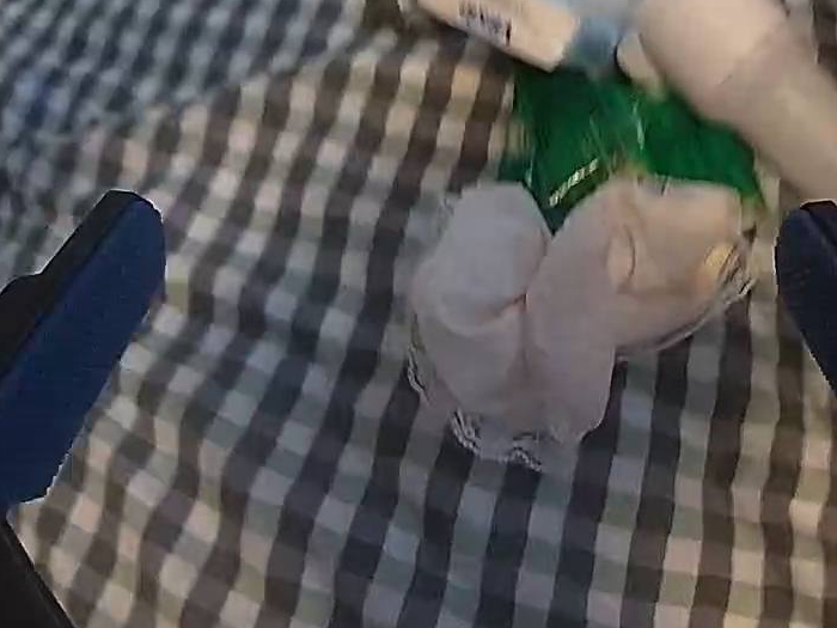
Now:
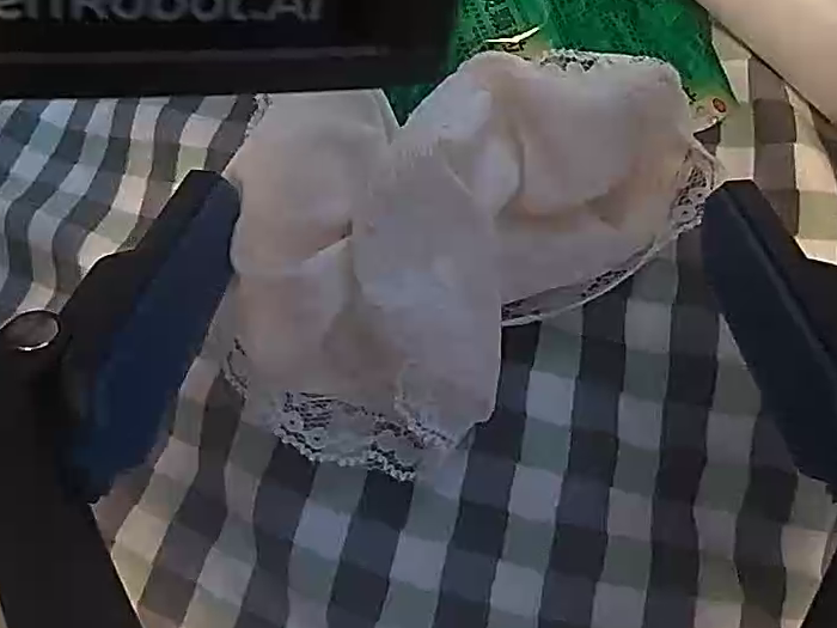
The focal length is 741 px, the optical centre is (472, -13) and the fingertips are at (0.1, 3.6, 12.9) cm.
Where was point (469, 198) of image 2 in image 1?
[605, 280]
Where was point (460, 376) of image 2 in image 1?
[585, 398]
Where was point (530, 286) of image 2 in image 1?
[631, 338]
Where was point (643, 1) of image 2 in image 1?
[707, 134]
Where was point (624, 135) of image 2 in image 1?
[699, 238]
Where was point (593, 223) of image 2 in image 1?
[674, 297]
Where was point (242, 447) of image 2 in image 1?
[414, 450]
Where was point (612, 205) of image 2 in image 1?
[687, 285]
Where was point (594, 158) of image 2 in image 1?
[679, 254]
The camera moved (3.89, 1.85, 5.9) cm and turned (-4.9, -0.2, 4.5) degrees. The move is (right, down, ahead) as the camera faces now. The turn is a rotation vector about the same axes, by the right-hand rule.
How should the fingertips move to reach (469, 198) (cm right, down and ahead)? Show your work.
Match in image 1: (605, 280)
Lens distortion: too large to triangulate
Estimated depth ≈ 11.4 cm
Right of the camera = (x - centre x) · depth / focal length = (469 - 472) · 11.4 / 741 = 0.0 cm
Down from the camera = (y - centre y) · depth / focal length = (198 - (-13)) · 11.4 / 741 = 3.2 cm
Offset = (right, down, depth) - fingertips = (0.0, 3.2, 11.4) - (0.1, 3.6, 12.9) = (-0.1, -0.4, -1.5) cm
Would closing now pinch that exact spot? yes
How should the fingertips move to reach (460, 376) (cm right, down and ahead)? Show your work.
Match in image 1: (585, 398)
Lens distortion: too large to triangulate
Estimated depth ≈ 11.1 cm
Right of the camera ≈ -0.2 cm
Down from the camera ≈ 6.4 cm
Offset = (right, down, depth) - fingertips = (-0.2, 6.4, 11.1) - (0.1, 3.6, 12.9) = (-0.3, 2.8, -1.8) cm
Would closing now pinch that exact spot? no
